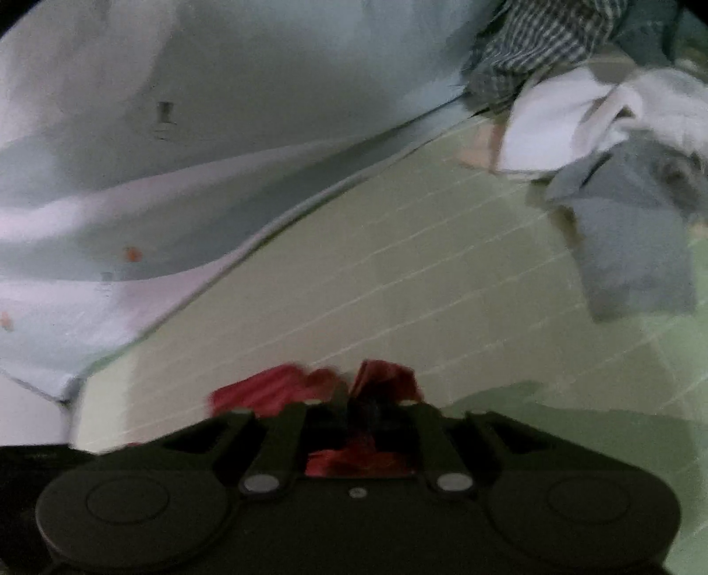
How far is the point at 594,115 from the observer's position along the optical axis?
0.19 metres

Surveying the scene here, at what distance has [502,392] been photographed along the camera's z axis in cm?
19.5

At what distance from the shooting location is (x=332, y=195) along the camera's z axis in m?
0.42

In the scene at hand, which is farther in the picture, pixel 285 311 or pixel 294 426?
pixel 285 311

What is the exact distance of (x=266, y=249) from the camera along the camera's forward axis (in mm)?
437

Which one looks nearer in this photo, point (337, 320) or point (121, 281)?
point (337, 320)

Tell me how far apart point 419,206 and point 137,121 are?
1.118 ft

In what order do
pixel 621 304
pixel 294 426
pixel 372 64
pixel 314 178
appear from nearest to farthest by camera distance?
1. pixel 294 426
2. pixel 621 304
3. pixel 372 64
4. pixel 314 178

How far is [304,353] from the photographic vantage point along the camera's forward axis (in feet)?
0.99

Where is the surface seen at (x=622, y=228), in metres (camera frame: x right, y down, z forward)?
(0.185, -0.052, 0.171)

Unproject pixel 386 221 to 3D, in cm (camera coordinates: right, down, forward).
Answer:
(2.8, -8.7, 34.0)

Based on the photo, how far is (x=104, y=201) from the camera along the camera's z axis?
336mm

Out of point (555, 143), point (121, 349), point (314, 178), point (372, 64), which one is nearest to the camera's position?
point (555, 143)

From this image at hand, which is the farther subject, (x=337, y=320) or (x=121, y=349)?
(x=121, y=349)

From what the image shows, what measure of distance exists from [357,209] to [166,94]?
268 millimetres

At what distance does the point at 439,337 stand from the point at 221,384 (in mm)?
243

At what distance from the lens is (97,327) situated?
500 mm

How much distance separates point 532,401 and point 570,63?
0.27 m

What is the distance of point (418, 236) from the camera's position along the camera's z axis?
0.30 meters

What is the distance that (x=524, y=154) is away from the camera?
0.812 feet

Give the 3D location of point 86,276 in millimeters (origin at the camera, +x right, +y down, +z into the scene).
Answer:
(-501, -49, 440)

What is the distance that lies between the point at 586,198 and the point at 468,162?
16.4 centimetres

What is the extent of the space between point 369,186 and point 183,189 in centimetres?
24.3
